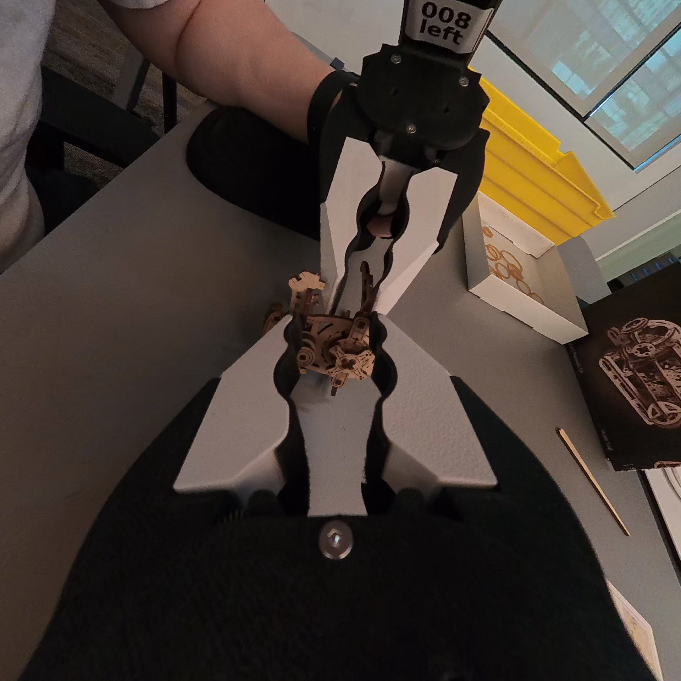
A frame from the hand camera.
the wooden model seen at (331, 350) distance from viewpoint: 0.156 metres
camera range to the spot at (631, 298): 0.337 metres
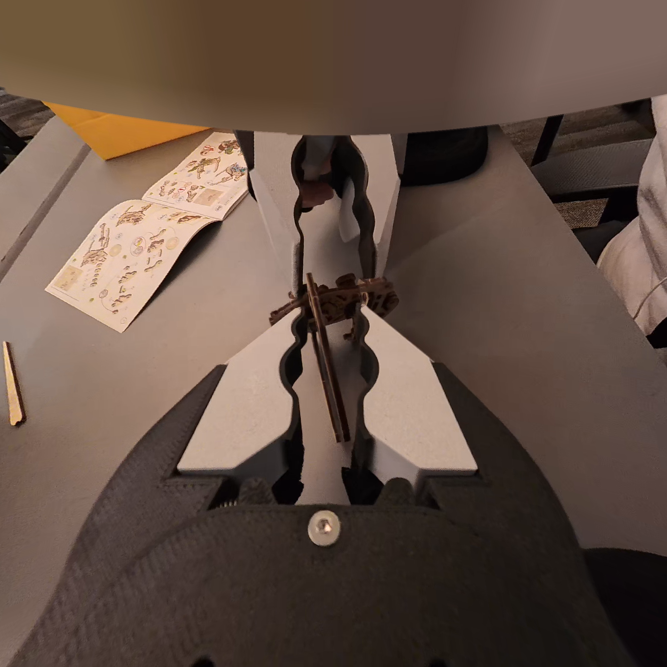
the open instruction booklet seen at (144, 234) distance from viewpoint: 0.294 metres
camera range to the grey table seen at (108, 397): 0.219 metres
